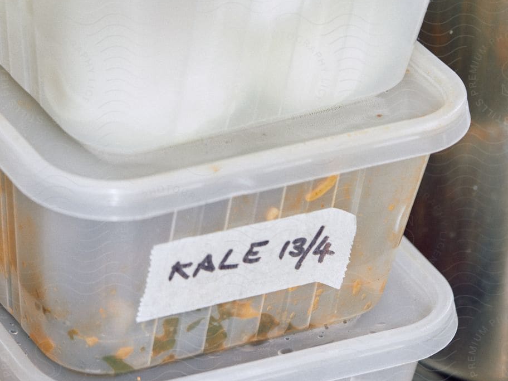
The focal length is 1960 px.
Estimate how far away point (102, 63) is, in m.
0.47
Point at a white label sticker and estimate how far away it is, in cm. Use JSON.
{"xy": [248, 262], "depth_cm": 50.5}
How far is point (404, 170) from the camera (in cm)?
51.7
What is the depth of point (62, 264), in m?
0.49
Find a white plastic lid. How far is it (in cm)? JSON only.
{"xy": [55, 151], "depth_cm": 49.0}
